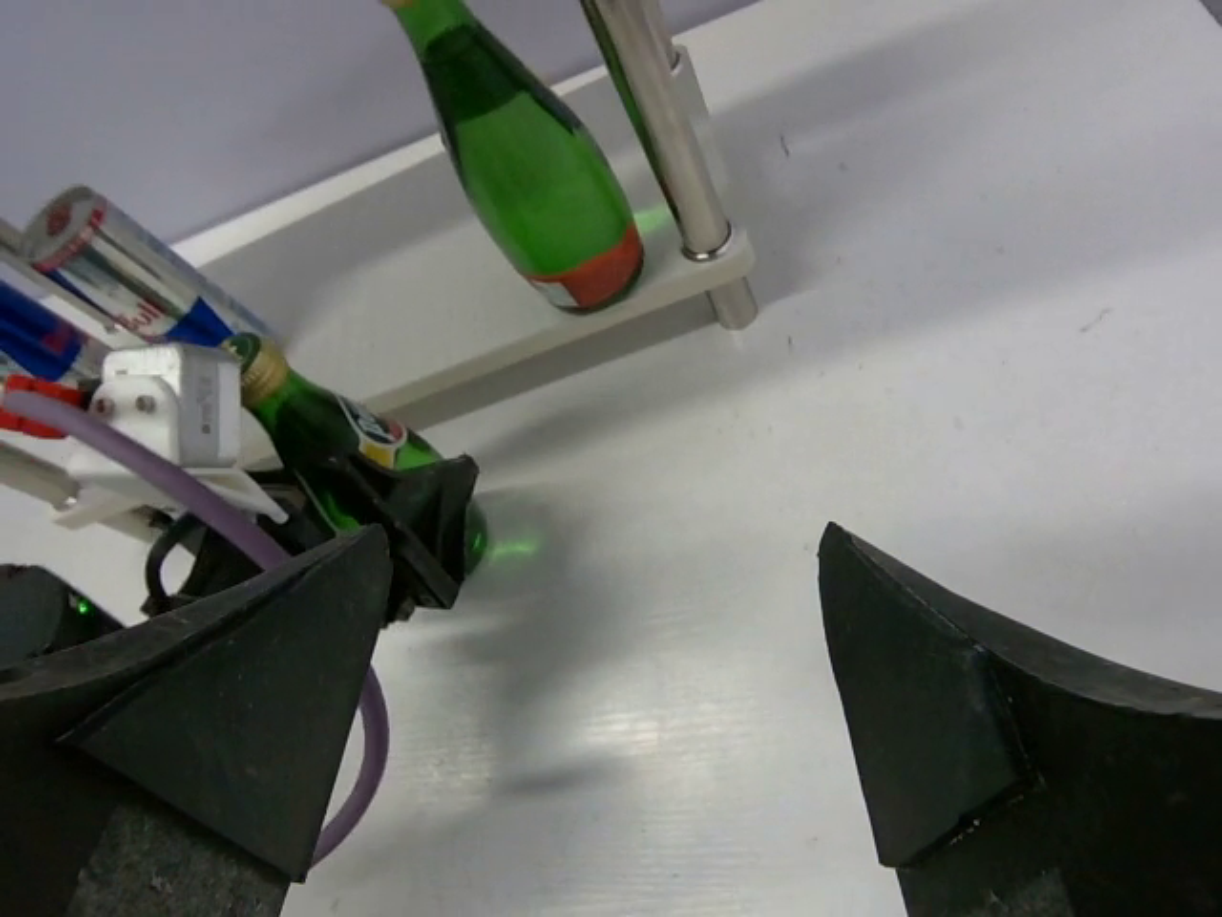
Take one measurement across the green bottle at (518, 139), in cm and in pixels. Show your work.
Physical span ≈ 5.5 cm
Endpoints: (458, 174), (569, 110)
Span in pixels = √((569 - 458)² + (174 - 110)²) = 128 px
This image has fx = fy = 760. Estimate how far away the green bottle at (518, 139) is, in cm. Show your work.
Distance = focal length × physical span / span in pixels = 760 × 5.5 / 128 = 32.7 cm
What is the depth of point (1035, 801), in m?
0.069
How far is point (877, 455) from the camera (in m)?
0.376
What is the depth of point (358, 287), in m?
0.483
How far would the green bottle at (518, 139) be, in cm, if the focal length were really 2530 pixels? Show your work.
Distance = focal length × physical span / span in pixels = 2530 × 5.5 / 128 = 108.7 cm
